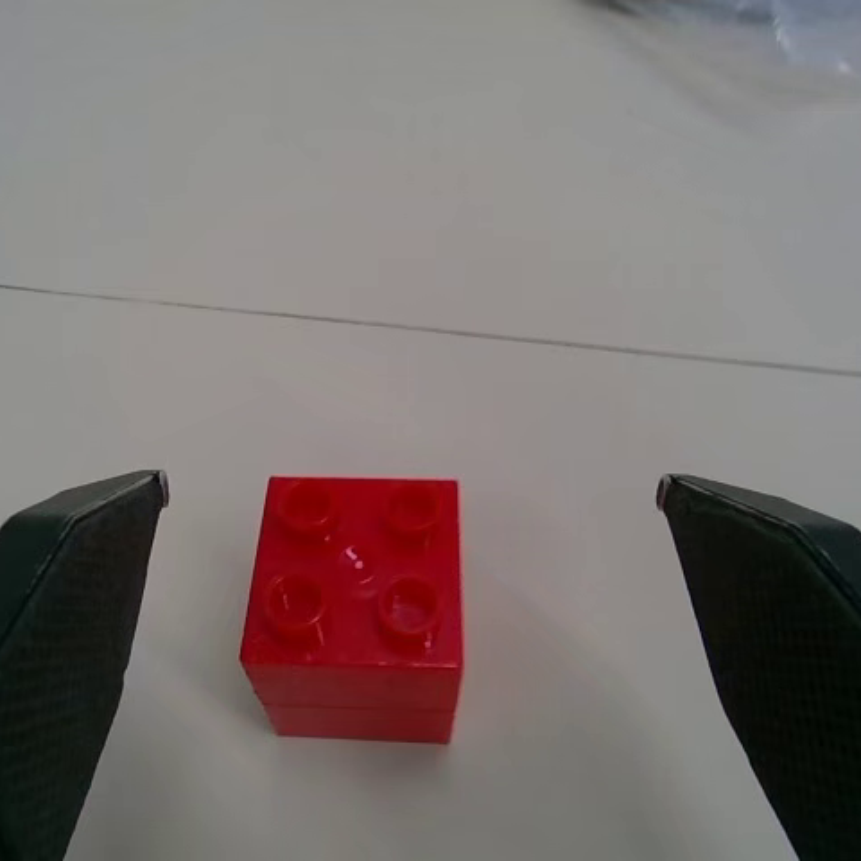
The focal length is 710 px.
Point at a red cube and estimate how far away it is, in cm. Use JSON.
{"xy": [352, 632], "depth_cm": 10.1}
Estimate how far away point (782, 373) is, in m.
0.17
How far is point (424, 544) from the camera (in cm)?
10.8
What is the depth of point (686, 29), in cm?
29.6
